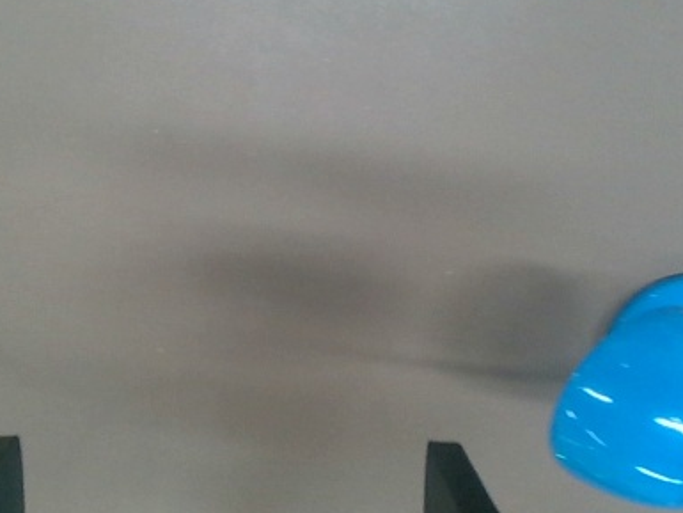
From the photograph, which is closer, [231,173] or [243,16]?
[243,16]

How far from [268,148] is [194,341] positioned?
0.598 ft

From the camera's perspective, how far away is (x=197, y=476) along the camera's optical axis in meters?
0.637

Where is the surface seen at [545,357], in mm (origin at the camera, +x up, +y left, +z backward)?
(-86, -174, -618)

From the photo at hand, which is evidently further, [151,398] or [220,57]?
[151,398]

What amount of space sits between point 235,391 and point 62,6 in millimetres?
354

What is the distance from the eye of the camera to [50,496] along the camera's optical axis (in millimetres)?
636

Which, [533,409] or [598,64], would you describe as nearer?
[598,64]

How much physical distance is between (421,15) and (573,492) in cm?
44.6

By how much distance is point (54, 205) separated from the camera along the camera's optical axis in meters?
0.554

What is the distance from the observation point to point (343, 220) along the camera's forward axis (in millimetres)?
571

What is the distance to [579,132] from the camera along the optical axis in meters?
0.560

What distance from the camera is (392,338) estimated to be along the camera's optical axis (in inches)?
23.82

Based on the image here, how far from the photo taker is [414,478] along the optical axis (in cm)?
64.7

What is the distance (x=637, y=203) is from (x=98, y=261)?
0.450m

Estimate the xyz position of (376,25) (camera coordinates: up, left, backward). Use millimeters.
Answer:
(179, -27, -526)

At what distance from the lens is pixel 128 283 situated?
1.894 ft

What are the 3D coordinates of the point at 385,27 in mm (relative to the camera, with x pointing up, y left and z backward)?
(178, -34, -527)

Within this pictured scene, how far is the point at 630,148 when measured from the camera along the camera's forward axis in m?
0.566

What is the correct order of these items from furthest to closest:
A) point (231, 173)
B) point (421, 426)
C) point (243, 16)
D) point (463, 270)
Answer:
point (421, 426) > point (463, 270) > point (231, 173) > point (243, 16)

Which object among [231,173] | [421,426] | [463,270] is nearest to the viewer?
[231,173]

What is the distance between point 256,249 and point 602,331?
0.994 feet

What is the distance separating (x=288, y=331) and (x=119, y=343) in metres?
0.149
